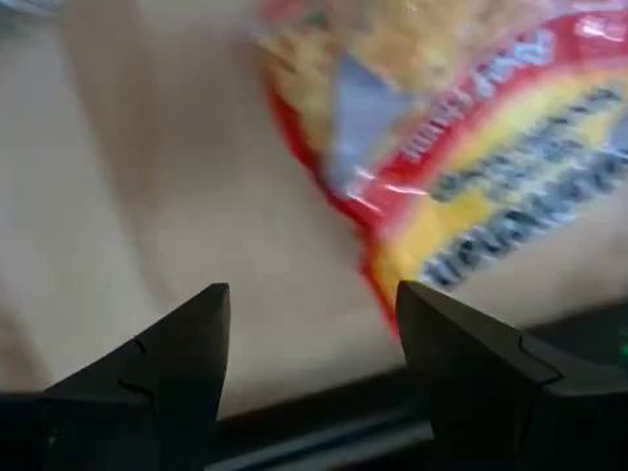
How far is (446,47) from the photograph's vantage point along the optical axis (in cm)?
11.6

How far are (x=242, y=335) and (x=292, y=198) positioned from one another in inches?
2.42

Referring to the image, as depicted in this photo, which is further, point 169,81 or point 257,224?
point 257,224

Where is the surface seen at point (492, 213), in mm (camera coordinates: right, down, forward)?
(58, -7, 144)

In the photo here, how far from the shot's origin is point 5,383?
15.3cm

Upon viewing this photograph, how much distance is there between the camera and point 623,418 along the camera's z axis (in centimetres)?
4.7

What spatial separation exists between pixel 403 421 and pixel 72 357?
5.55 inches

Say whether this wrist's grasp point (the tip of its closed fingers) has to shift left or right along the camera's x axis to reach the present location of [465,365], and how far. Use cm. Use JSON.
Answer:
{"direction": "right", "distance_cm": 2.4}

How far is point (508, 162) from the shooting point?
13.8cm

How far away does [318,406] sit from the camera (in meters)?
0.191

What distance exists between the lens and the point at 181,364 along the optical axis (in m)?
0.068

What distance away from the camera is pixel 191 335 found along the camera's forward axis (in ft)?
0.244

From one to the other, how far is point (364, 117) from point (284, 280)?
0.077 meters

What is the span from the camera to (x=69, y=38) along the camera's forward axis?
11.6cm

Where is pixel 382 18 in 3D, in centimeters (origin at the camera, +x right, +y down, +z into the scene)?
(1.7, -5.4, 10.8)

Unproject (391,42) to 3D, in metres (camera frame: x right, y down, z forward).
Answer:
(0.020, -0.049, 0.111)

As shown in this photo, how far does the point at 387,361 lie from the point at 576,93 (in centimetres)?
13.0

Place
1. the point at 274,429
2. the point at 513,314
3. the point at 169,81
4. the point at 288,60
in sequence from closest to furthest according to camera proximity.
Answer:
the point at 288,60, the point at 169,81, the point at 274,429, the point at 513,314

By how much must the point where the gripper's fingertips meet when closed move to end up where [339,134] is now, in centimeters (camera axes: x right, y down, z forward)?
(0.4, -4.5, 0.6)

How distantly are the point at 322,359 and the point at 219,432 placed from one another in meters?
0.055

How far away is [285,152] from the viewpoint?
14.8 cm

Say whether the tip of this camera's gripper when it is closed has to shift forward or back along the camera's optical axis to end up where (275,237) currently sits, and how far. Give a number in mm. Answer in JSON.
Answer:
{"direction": "forward", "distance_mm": 50}

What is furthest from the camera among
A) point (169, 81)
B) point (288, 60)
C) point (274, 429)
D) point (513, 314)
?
point (513, 314)

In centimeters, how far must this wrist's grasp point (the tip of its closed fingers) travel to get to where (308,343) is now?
8.0

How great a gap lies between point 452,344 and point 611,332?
176 millimetres

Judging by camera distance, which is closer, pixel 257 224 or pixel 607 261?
pixel 257 224

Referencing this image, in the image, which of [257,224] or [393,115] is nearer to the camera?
[393,115]
